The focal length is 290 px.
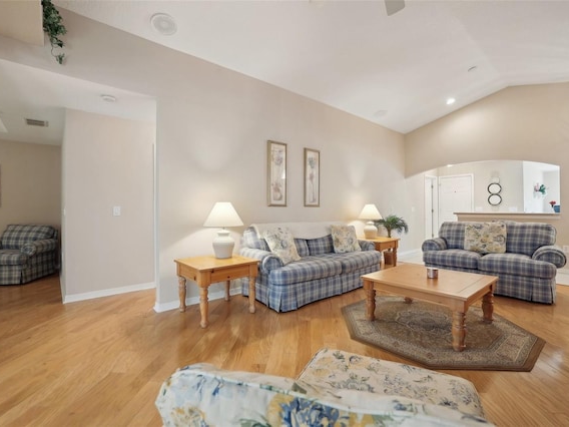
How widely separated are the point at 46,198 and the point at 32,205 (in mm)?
224

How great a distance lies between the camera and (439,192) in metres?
7.83

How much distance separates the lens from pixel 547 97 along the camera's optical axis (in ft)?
15.4

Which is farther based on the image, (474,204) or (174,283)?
(474,204)

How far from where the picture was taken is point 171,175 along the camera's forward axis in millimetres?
3192

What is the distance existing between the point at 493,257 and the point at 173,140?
4.08 metres

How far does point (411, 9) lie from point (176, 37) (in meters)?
2.45

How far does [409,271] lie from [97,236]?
3681mm

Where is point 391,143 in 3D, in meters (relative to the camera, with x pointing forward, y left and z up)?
(6.11, -2.28, 1.48)

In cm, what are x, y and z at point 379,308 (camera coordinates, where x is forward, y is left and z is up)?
(312, -103, -103)

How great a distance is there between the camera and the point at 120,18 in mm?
2705

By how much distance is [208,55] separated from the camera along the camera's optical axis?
3306mm

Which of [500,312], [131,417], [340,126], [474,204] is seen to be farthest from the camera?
[474,204]

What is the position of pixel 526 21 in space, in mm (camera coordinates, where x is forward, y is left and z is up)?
(3174, -2714, 2149)

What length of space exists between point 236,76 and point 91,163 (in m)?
2.07

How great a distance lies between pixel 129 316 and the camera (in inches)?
116

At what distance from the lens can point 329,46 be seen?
3.36 metres

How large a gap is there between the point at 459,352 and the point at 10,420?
2798 mm

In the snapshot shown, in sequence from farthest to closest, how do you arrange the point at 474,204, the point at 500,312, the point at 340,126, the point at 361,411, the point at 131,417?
the point at 474,204 → the point at 340,126 → the point at 500,312 → the point at 131,417 → the point at 361,411

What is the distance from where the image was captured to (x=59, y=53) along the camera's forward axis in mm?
2550

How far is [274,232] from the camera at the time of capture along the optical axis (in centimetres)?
348

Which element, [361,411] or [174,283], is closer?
[361,411]
